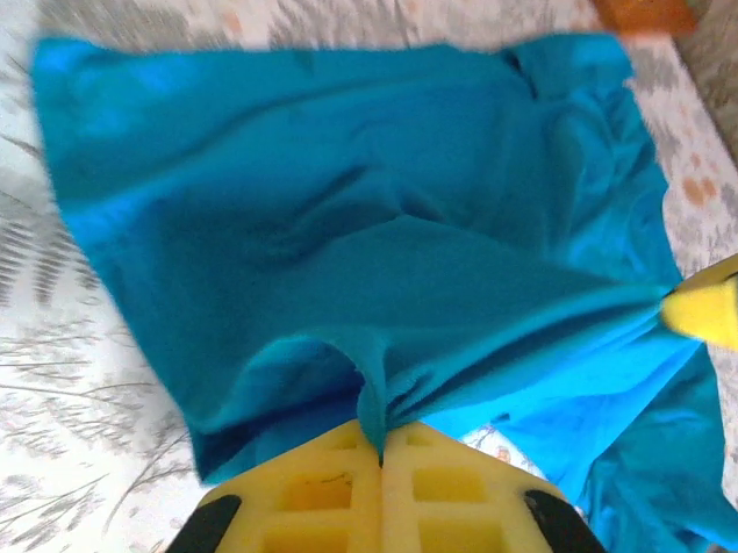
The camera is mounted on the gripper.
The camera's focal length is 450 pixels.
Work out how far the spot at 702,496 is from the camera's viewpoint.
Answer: 375 millimetres
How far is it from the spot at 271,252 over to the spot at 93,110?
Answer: 136 millimetres
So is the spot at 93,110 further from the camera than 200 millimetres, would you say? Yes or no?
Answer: Yes
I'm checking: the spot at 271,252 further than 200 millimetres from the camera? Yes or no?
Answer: Yes
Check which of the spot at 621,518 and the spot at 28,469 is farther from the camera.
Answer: The spot at 621,518
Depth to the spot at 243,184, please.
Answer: 297 millimetres
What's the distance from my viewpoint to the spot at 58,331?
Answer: 237 millimetres
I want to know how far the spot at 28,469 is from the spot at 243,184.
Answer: 191 millimetres
